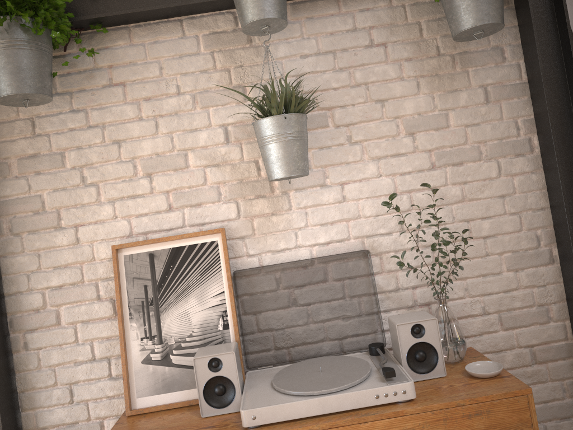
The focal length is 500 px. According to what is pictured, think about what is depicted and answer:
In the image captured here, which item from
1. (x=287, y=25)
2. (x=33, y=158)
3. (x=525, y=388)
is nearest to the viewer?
(x=525, y=388)

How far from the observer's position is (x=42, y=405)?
181cm

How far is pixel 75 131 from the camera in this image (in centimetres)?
185

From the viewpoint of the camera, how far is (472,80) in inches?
74.5

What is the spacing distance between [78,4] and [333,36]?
954mm

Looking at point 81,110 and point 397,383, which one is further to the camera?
point 81,110

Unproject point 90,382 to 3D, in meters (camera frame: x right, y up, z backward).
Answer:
(-0.72, -0.69, -1.82)

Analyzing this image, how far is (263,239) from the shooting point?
1850 mm

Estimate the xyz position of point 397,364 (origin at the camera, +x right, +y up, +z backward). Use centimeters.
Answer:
(36, -55, -160)

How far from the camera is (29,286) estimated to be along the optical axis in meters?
1.82

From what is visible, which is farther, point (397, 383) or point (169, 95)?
point (169, 95)

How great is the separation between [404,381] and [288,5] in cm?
138

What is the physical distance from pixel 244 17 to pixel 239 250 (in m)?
0.82

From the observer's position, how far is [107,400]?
5.95ft

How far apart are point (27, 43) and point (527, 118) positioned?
1793mm

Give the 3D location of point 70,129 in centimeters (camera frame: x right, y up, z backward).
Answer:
(-80, 24, -185)

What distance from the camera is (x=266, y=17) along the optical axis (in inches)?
64.0

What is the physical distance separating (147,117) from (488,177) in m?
1.31

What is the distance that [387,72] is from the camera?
6.19 ft

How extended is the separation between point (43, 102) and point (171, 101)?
0.44 m

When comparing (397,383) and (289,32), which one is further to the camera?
(289,32)

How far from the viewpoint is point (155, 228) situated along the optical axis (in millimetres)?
1842

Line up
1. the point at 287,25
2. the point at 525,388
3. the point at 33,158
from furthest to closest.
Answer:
the point at 33,158, the point at 287,25, the point at 525,388
